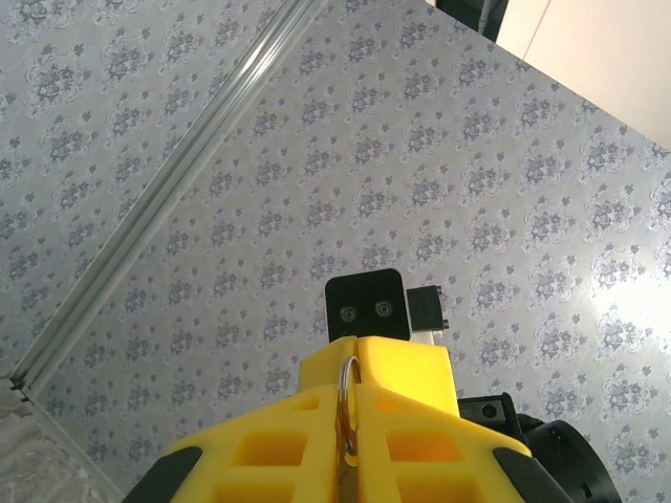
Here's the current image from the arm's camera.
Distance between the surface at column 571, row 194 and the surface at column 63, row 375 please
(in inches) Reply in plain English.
The actual distance between the surface at column 571, row 194 and the surface at column 63, row 375 is close to 36.4 inches.
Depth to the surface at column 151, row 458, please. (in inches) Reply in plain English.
The camera sees the surface at column 151, row 458 at a depth of 28.0 inches.
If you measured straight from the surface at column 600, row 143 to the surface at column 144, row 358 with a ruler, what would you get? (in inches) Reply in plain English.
distance from the surface at column 600, row 143 to the surface at column 144, row 358 is roughly 32.3 inches
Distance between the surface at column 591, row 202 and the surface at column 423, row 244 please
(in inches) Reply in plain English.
distance from the surface at column 591, row 202 to the surface at column 423, row 244 is roughly 10.0 inches
